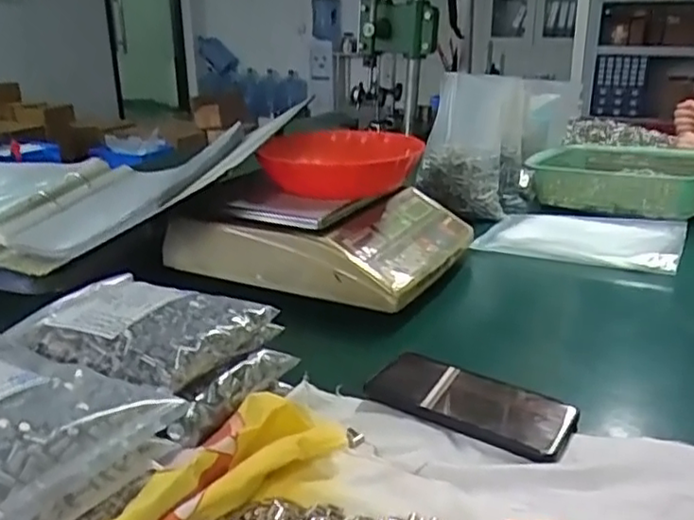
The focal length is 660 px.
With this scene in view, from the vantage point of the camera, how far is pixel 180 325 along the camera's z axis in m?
0.491

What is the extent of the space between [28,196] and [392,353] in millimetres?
556

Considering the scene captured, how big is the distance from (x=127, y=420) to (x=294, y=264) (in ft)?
1.181

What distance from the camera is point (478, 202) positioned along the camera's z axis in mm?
1060

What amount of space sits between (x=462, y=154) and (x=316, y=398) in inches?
23.26

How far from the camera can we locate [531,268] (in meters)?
0.862

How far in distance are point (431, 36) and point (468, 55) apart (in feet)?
1.348

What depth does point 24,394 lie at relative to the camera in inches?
15.12

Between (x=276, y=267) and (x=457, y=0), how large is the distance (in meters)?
1.311

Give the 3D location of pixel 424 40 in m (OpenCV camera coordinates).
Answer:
(0.180, -0.513, 1.537)

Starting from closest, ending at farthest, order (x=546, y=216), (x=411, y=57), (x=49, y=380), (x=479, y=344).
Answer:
(x=49, y=380) → (x=479, y=344) → (x=546, y=216) → (x=411, y=57)

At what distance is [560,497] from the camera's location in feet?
1.458

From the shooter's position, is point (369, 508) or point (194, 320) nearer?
point (369, 508)

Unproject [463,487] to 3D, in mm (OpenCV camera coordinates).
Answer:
(80, 156, 453)

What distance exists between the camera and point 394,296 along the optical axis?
69.3 cm

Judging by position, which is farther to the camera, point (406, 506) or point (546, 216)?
point (546, 216)

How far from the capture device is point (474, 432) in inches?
19.79

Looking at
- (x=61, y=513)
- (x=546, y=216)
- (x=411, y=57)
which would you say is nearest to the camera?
(x=61, y=513)

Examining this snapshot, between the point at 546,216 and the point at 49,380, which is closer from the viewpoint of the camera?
the point at 49,380

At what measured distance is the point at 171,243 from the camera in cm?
80.7

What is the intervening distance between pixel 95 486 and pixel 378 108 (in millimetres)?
1498

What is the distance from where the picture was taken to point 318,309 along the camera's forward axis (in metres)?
0.752

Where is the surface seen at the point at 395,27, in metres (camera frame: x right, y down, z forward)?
(0.115, -0.550, 1.561)
